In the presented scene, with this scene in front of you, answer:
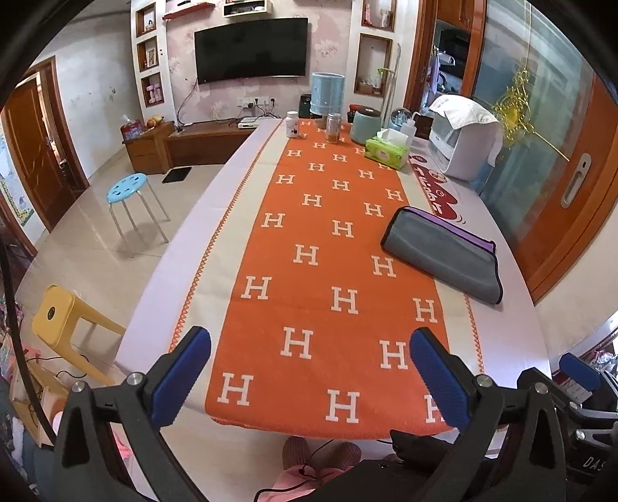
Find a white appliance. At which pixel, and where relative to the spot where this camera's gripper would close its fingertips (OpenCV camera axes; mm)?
[463, 139], offset (514, -435, 450)

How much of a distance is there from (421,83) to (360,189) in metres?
1.435

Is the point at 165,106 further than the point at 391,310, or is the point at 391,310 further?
the point at 165,106

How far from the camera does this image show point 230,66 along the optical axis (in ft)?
5.274

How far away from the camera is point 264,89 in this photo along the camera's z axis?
1847 mm

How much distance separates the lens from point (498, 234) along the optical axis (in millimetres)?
540

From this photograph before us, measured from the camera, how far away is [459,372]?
2.70 inches

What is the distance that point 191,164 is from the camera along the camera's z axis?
214.0cm

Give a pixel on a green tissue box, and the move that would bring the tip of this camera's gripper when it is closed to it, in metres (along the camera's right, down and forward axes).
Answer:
(387, 153), offset (0.257, -0.383, 0.547)

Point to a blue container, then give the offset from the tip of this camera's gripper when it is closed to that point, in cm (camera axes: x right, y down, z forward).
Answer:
(327, 94), offset (8.1, -70.0, 64.7)

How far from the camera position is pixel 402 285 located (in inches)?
16.14

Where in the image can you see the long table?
(505, 347)

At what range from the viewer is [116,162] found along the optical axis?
239.6cm

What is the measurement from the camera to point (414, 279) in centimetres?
42.0

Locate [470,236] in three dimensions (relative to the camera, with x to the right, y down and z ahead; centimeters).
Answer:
(42.1, -6.4, 50.6)

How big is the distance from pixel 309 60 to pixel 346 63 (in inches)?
13.52

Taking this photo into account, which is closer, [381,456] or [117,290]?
[381,456]

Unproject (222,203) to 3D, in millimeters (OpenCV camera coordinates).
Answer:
(-207, -141, 542)

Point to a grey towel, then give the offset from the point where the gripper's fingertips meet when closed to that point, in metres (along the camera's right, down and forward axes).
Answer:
[443, 254], offset (0.293, -0.049, 0.319)

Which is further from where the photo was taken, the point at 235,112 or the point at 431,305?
the point at 235,112

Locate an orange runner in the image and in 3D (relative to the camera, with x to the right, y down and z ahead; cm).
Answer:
(328, 270), at (3.8, 1.7, 42.5)

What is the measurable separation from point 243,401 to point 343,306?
0.702 feet

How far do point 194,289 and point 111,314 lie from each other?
1289 mm
